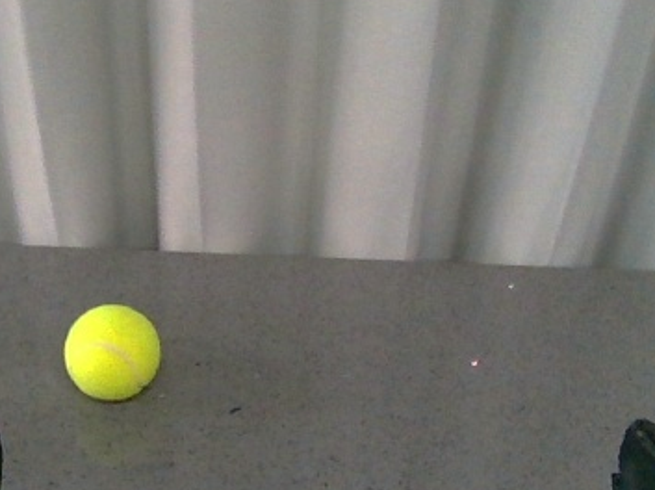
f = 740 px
The surface at (x=225, y=275) lies at a distance from the surface at (x=292, y=36) of about 0.221 m.
The distance between the camera and the surface at (x=268, y=351) comes out to 0.583 m.
The camera is separated from the surface at (x=455, y=186) by 0.737 m.
Seen from the camera, the surface at (x=292, y=36) lies at a depth of 0.644 m.
The surface at (x=290, y=463) sits 0.479 m from the camera.
From where the picture was taken, the surface at (x=492, y=275) is about 0.722 m away.
The depth of the surface at (x=225, y=275) is 0.680 m.
